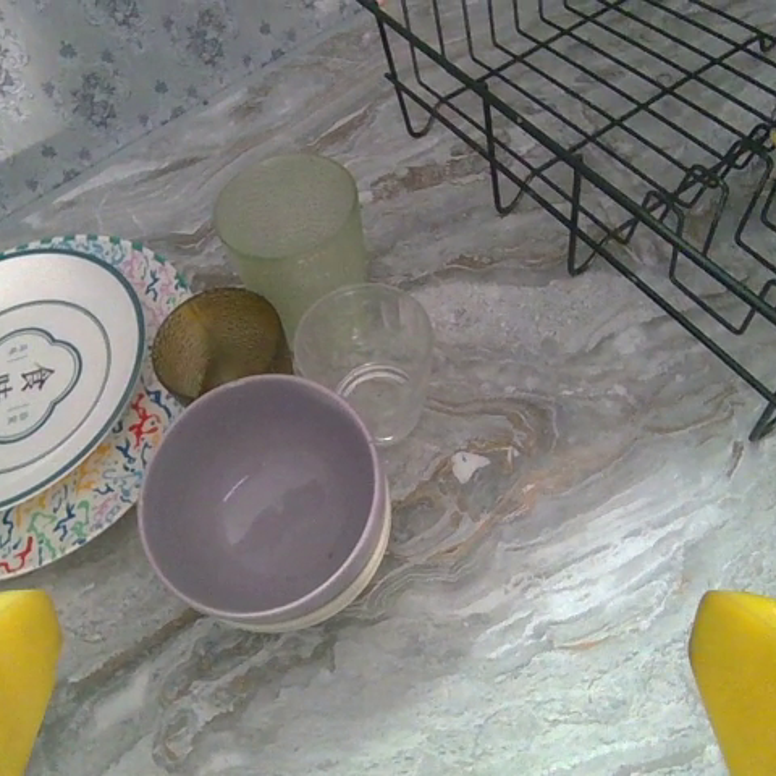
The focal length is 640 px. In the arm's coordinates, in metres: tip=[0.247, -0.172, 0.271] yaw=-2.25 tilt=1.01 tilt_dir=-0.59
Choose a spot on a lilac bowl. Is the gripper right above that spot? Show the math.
Lilac bowl: pixel (262, 500)
Going straight down, the gripper lands at: (444, 734)
Gap right in the image ≈ -0.089 m
Gap up in the image ≈ 0.109 m
Image right, in the arm's axes = (cos(yaw), sin(yaw)) = (cos(-2.25), sin(-2.25)) = (-0.628, -0.778)
Image up, in the arm's axes = (-sin(yaw), cos(yaw)) = (0.778, -0.628)
Move = gap right × image right + gap up × image up = -0.089 × (-0.628, -0.778) + 0.109 × (0.778, -0.628) = (0.141, 0.001) m
New position = tip + move = (0.247, -0.172) + (0.141, 0.001) = (0.388, -0.171) m
Length of the move = √(0.141² + 0.001²) = 0.141 m
Lined up (within 0.02 m)? 0.141 ≥ 0.02, so no
